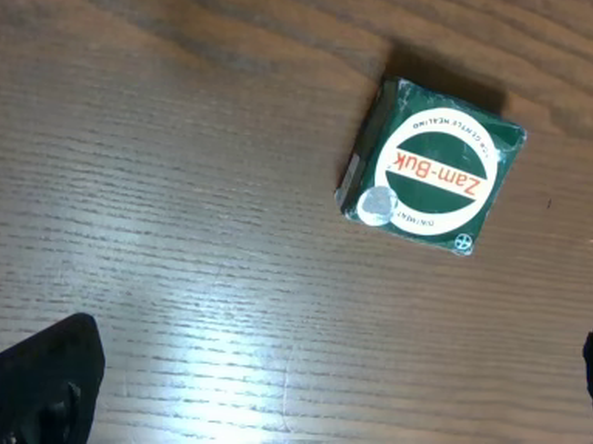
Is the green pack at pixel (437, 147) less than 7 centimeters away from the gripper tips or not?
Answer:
nope
